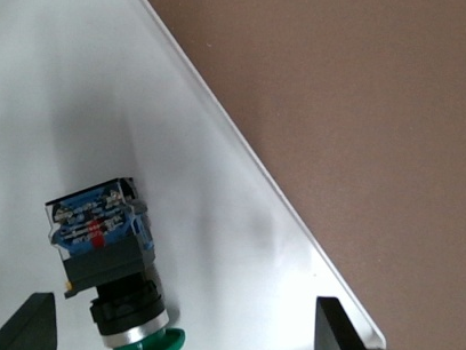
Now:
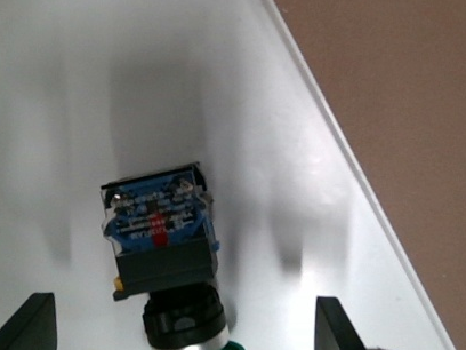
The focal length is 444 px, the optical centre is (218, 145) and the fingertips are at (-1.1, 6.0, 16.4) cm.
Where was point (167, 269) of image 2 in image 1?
[106, 265]
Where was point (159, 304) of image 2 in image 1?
[102, 297]
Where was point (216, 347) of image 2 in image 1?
[156, 327]
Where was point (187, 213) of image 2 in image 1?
[117, 217]
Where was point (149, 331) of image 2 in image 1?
[96, 320]
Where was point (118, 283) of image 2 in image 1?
[67, 283]
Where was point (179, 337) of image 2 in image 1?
[122, 322]
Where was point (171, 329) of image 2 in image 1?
[114, 316]
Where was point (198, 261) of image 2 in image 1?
[130, 255]
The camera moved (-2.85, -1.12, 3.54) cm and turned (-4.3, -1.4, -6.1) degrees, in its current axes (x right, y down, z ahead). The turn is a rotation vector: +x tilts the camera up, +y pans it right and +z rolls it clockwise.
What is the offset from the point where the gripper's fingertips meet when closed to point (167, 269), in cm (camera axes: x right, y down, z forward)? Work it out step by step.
Same point in image 1: (106, 265)
Lens distortion: small
Corrected for the turn = (106, 265) rotated by (4.3, 1.4, 6.1) degrees = (109, 218)
Parallax in x = 109 - 167 = -58 px
Pixels from centre = 109 - 218 = -109 px
Depth = (focal length * move right - pixels from centre * move ahead) / parallax = (444 * (-2.85) - (-109) * 3.54) / (-58) = (-1265.4 - (-385.86)) / (-58) = -879.54 / (-58) = 15.2 cm
Right of the camera = (x - centre x) * depth / focal length = (167 - 218) * 15.2 / 444 = -1.7 cm
Down from the camera = (y - centre y) * depth / focal length = (269 - 145) * 15.2 / 444 = 4.2 cm
From the fingertips = (right, down, depth) - fingertips = (-1.7, 4.2, 15.2) - (-1.1, 6.0, 16.4) = (-0.6, -1.8, -1.2) cm
If I closed now, would that point be between the fingertips? no
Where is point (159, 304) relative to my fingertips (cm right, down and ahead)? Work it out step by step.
Same point in image 1: (102, 297)
Lens distortion: small
Corrected for the turn = (102, 297) rotated by (4.3, 1.4, 6.1) degrees = (103, 248)
Parallax in x = 103 - 159 = -56 px
Pixels from centre = 103 - 218 = -115 px
Depth = (focal length * move right - pixels from centre * move ahead) / parallax = (444 * (-2.85) - (-115) * 3.54) / (-56) = (-1265.4 - (-407.1)) / (-56) = -858.3 / (-56) = 15.3 cm
Right of the camera = (x - centre x) * depth / focal length = (159 - 218) * 15.3 / 444 = -2.0 cm
Down from the camera = (y - centre y) * depth / focal length = (304 - 145) * 15.3 / 444 = 5.5 cm
From the fingertips = (right, down, depth) - fingertips = (-2.0, 5.5, 15.3) - (-1.1, 6.0, 16.4) = (-0.9, -0.5, -1.1) cm
If I closed now, would that point be between the fingertips? yes
